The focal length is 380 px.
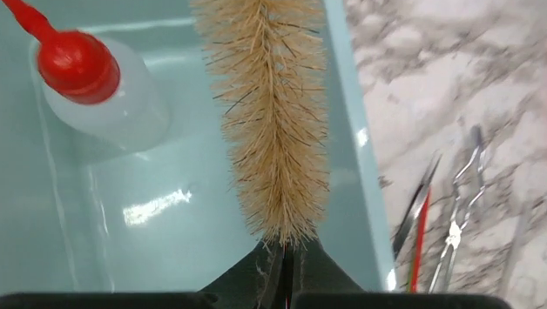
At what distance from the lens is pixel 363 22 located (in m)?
0.373

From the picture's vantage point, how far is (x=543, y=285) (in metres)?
0.372

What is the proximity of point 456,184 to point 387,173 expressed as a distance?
0.078 m

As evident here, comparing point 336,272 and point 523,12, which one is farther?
point 523,12

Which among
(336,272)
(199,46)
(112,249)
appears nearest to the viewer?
(336,272)

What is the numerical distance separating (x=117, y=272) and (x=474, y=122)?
1.208 ft

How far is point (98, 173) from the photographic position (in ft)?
1.053

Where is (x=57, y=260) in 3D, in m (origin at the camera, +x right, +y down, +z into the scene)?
(-0.142, 0.071, 0.259)

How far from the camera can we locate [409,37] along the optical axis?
14.90 inches

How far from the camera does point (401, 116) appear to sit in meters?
0.368

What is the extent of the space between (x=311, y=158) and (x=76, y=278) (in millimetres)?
247

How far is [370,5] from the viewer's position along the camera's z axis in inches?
14.81

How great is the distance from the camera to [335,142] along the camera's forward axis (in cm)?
23.0

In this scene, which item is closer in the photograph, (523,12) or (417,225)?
(417,225)

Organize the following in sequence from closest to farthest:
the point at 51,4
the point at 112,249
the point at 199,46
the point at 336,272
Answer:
the point at 336,272
the point at 51,4
the point at 112,249
the point at 199,46

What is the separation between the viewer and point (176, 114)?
335mm

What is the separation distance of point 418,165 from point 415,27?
0.466 ft

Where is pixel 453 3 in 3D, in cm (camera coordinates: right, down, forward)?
(19.1, -16.0, 39.0)

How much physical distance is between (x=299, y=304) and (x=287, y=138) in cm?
6.4

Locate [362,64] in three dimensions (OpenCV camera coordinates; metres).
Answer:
(0.088, -0.088, 0.368)

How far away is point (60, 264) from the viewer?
10.27 inches

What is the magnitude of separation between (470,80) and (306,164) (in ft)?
1.176

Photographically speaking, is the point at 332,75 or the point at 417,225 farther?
the point at 417,225
